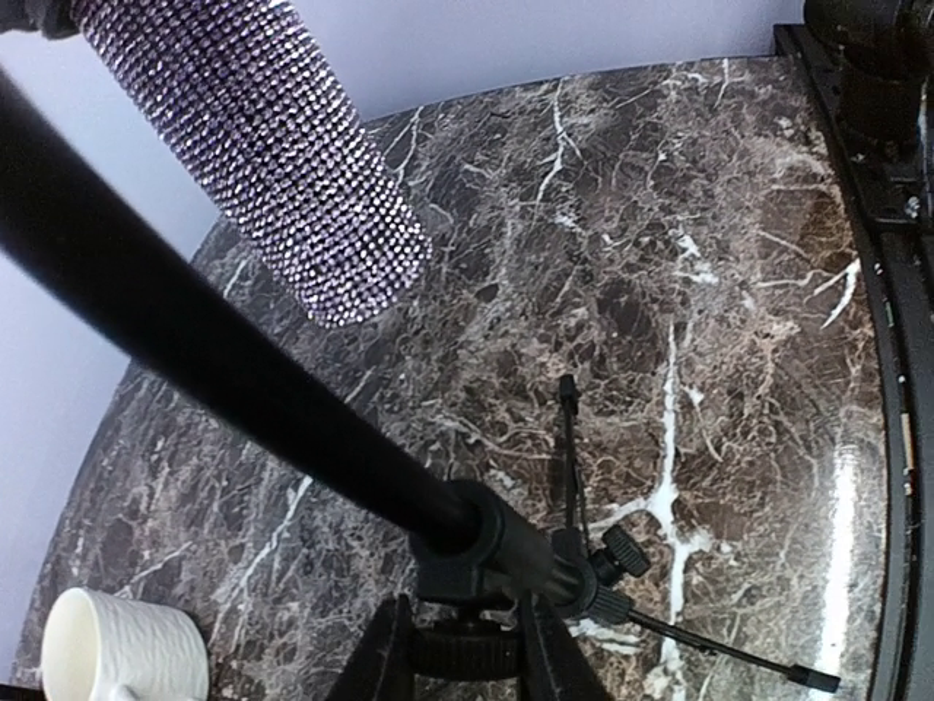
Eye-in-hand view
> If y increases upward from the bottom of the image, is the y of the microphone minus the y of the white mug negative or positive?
positive
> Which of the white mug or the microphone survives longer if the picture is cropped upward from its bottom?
the microphone
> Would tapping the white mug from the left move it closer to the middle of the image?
yes
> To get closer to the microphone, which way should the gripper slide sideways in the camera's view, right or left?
left
